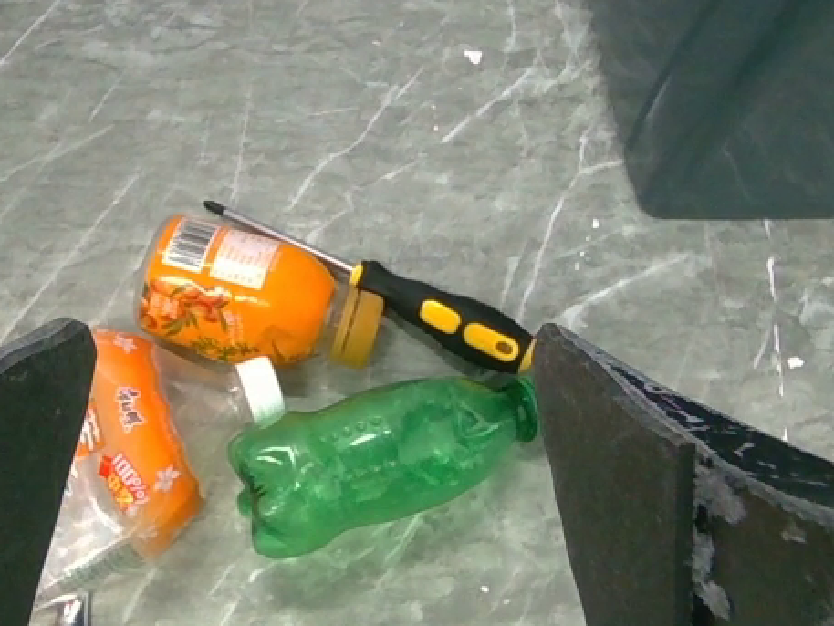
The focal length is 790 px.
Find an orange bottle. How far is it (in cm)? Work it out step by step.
Position in the image: (245, 300)
Edge pixels: (145, 271), (375, 336)
Apparent size = √((375 - 145)² + (336 - 271)²) = 239 px
Real size ≈ 11.6 cm
Depth = focal length · real size / apparent size = 790 · 11.6 / 239 = 38.3 cm
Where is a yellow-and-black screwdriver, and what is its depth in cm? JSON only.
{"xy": [477, 333], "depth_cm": 40.0}
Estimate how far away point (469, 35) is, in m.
0.516
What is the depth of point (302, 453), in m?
0.335
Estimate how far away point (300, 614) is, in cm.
36.9
